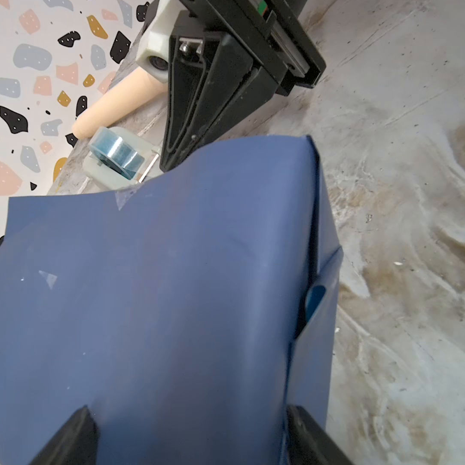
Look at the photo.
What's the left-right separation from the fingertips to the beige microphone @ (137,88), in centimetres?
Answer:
6.3 centimetres to the left
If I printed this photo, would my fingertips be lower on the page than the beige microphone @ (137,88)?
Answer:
yes
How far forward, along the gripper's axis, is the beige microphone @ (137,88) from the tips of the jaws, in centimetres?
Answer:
33.9 centimetres
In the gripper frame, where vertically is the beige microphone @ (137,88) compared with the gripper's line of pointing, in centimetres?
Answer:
10.8 centimetres up
